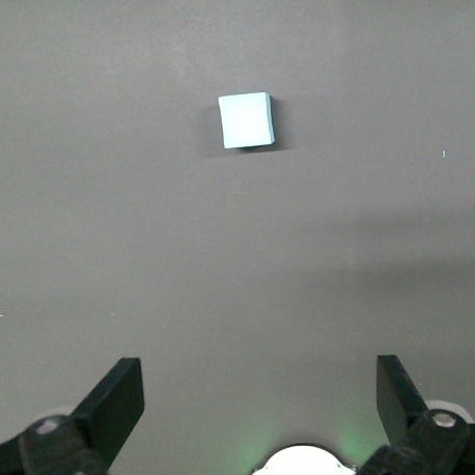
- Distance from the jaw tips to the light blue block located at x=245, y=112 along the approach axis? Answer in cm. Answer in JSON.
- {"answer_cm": 34.3}
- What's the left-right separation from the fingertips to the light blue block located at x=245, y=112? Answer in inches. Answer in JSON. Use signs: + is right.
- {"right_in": -1.6}
